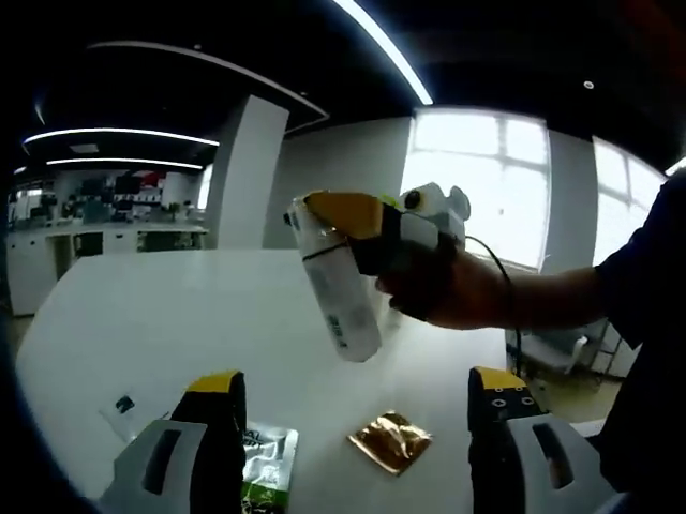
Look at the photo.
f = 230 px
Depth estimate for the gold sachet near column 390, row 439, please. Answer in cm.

16.5 centimetres

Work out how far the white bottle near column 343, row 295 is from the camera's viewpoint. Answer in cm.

14.2 centimetres

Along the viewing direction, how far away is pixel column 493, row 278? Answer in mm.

196 millimetres

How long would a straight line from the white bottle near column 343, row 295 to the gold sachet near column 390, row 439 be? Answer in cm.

14.9 centimetres

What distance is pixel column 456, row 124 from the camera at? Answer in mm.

2037 millimetres

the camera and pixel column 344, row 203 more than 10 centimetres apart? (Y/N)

Y

